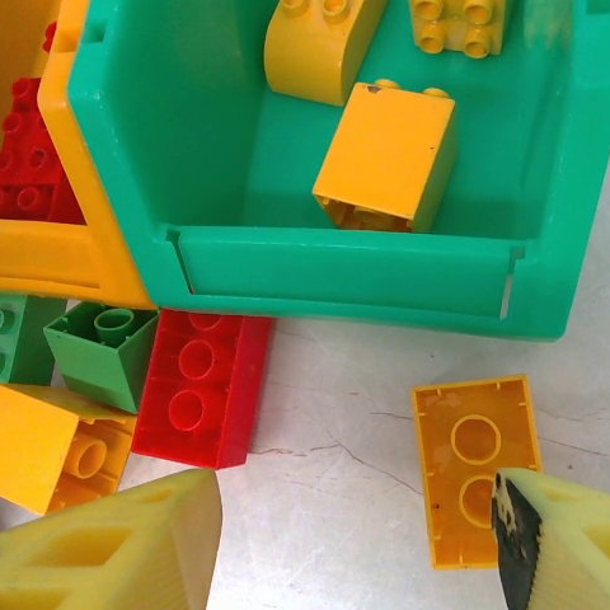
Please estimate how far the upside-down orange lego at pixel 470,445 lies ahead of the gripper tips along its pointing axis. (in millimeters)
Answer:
Around 38 millimeters forward.
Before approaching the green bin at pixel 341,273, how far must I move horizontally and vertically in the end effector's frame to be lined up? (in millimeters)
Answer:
Shift 3 millimeters left and 21 millimeters up.
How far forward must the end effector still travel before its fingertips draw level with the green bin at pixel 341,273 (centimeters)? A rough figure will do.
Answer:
Around 6 centimeters forward.
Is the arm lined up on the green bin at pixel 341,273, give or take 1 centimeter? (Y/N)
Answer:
N
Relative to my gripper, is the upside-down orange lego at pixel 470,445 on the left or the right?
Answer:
Right, as far as I can tell.
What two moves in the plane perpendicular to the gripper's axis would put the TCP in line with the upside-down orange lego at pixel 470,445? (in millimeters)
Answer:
You'd move 32 millimeters right and 21 millimeters down.
